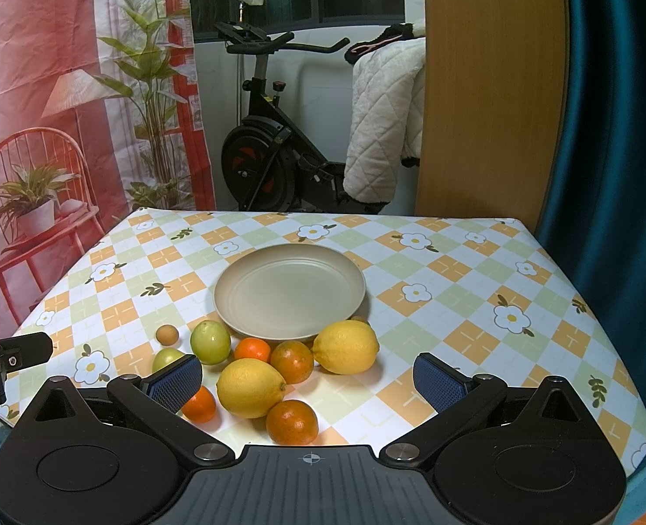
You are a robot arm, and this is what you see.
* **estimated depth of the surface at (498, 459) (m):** 0.05
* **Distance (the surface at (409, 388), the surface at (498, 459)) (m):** 0.29
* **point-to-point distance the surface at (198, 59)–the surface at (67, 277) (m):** 1.35
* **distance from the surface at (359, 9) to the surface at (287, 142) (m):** 0.78
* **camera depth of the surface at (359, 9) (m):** 1.19
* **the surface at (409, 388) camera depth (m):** 0.31
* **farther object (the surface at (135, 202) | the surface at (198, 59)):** surface at (198, 59)
